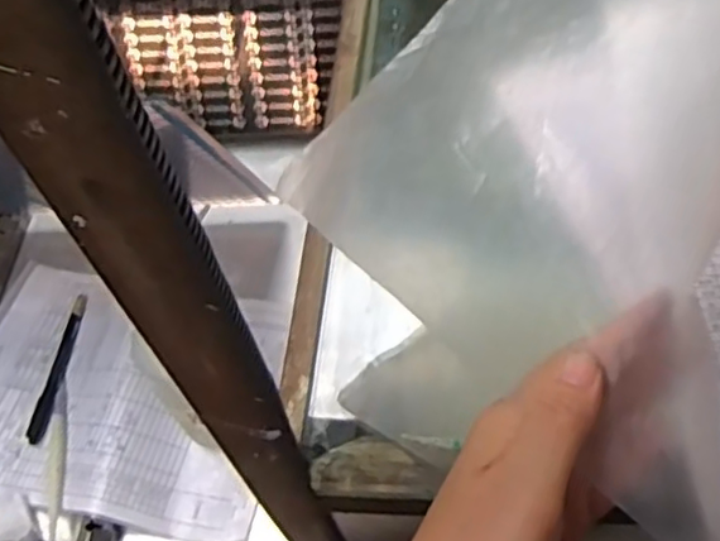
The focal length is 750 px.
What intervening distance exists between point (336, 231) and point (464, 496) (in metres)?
0.101

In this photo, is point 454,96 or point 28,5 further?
point 454,96

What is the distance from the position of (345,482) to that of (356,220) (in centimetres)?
11.3

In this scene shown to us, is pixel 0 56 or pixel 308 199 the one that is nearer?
pixel 0 56

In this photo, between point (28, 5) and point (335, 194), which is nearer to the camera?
point (28, 5)

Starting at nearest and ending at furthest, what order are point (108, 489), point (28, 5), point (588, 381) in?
point (28, 5), point (588, 381), point (108, 489)

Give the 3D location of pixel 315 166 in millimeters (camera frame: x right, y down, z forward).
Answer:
(-16, -40, 282)

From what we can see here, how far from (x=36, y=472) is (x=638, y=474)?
535 mm

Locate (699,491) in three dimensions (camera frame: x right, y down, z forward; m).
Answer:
(0.119, 0.076, 0.264)

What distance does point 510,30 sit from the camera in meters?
0.288

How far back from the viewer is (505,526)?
0.239m

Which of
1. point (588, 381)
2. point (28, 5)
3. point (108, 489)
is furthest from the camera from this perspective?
point (108, 489)

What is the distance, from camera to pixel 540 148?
27.9cm

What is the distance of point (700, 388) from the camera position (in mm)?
265

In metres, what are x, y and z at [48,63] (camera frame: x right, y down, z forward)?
(-0.050, -0.034, 0.123)

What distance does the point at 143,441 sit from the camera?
0.632 meters

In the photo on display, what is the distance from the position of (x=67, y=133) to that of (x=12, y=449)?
0.591 metres

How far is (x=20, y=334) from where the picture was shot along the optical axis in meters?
0.708

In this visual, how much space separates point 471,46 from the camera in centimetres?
28.9

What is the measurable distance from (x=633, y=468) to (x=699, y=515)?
27 mm

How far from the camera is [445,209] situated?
286 mm

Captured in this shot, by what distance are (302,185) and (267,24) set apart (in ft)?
1.730

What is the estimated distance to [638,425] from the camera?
0.874 feet
